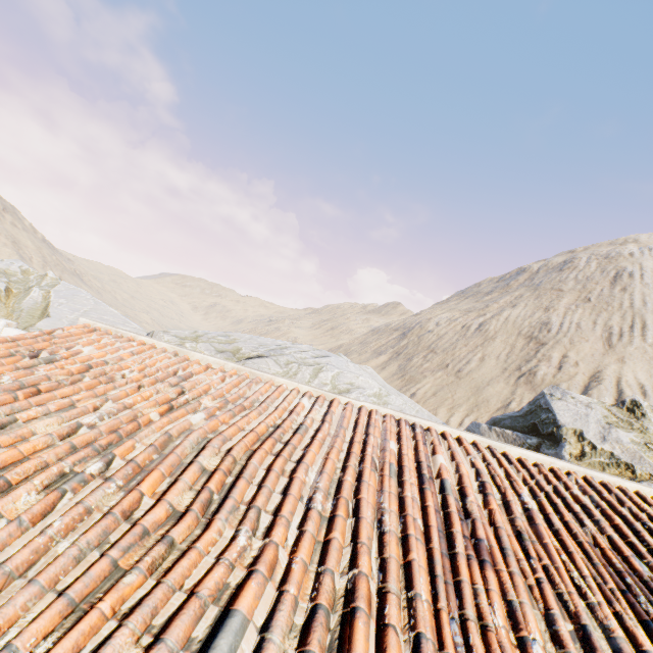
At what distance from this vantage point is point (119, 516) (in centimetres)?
199

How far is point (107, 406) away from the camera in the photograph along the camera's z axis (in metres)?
3.13

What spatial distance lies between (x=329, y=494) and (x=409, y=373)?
4220 cm

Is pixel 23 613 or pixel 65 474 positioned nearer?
pixel 23 613

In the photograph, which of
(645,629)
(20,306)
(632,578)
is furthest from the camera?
(20,306)

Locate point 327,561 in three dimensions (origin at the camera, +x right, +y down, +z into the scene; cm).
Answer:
(0, 146, 202)

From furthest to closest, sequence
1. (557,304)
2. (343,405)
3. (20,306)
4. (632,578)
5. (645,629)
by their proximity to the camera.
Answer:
(557,304), (20,306), (343,405), (632,578), (645,629)

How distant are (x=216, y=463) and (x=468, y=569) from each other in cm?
199

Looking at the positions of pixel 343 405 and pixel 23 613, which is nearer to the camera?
pixel 23 613

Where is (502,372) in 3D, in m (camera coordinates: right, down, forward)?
(19.98, 5.27, 37.06)

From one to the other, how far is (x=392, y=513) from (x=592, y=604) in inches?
53.2

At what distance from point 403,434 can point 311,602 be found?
2.26 metres

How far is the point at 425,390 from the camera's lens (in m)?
37.7

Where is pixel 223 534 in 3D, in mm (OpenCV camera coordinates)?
(-650, 1315, 2068)

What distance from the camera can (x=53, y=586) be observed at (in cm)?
158

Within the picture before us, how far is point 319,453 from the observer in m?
3.17

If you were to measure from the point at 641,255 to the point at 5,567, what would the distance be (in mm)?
74455

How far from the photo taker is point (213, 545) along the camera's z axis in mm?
1970

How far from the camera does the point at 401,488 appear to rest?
9.41 ft

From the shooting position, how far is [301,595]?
184 centimetres

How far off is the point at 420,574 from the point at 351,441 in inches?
59.4

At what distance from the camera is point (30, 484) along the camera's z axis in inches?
80.1
